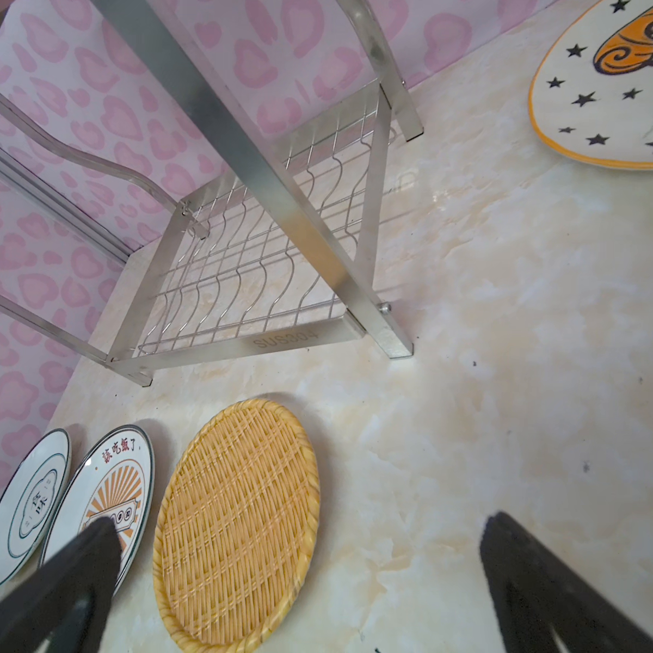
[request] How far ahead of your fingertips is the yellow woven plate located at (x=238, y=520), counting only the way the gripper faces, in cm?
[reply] It's 14.3 cm.
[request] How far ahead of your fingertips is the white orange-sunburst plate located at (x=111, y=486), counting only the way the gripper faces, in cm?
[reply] It's 25.5 cm.
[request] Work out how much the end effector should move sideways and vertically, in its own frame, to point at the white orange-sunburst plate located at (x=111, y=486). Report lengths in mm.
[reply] Shift 231 mm left and 273 mm down.
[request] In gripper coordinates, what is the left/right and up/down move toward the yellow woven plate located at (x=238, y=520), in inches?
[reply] The gripper should go 2.0 in left and 7.2 in down.
